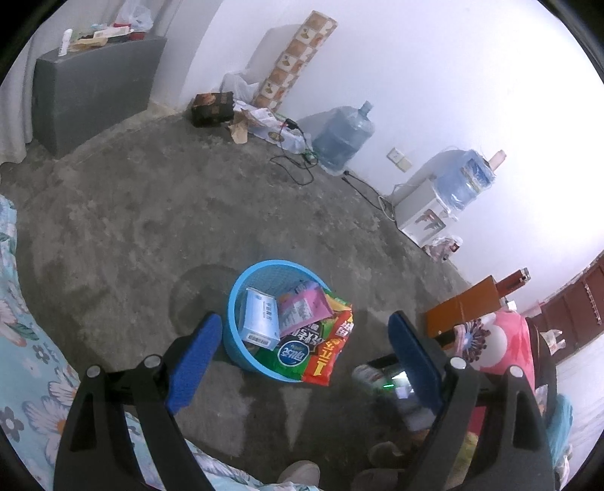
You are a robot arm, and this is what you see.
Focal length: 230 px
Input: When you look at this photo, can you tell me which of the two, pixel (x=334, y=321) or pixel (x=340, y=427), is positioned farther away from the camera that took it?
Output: pixel (x=340, y=427)
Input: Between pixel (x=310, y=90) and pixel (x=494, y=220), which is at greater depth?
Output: pixel (x=494, y=220)
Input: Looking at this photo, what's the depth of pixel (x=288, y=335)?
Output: approx. 425 mm
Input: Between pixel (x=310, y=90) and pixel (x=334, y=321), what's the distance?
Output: approx. 1301 mm
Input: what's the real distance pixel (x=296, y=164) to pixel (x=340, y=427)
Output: approx. 1180 mm
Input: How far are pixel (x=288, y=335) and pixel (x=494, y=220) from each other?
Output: approx. 1828 mm
